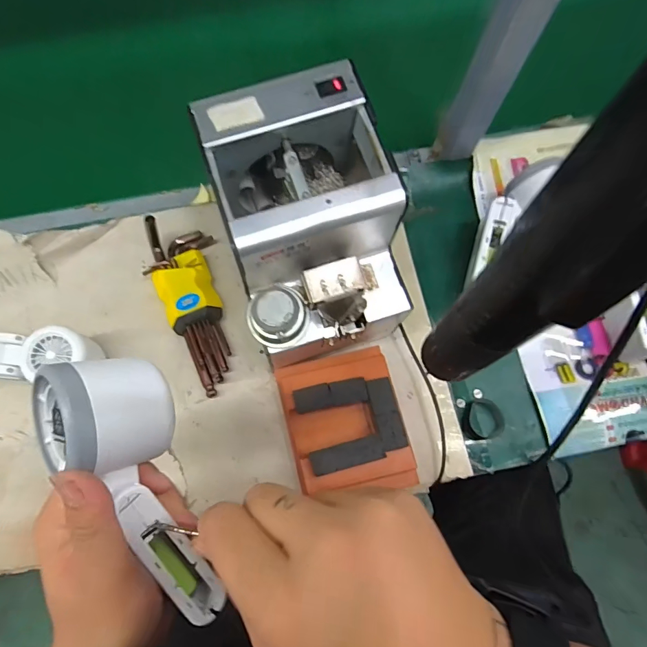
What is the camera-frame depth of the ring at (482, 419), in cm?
38.3
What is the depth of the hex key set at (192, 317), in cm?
40.0
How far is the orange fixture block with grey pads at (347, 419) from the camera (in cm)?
36.5
